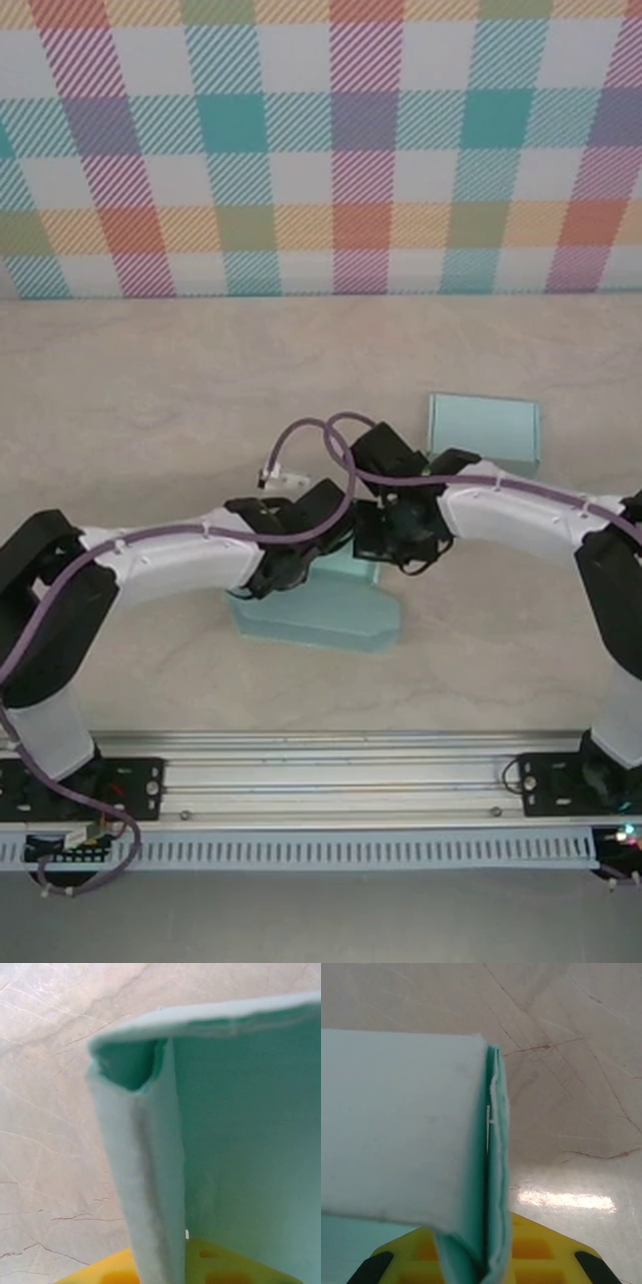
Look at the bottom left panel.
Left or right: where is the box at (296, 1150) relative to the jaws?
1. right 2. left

1

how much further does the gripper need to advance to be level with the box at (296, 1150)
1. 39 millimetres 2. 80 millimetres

1

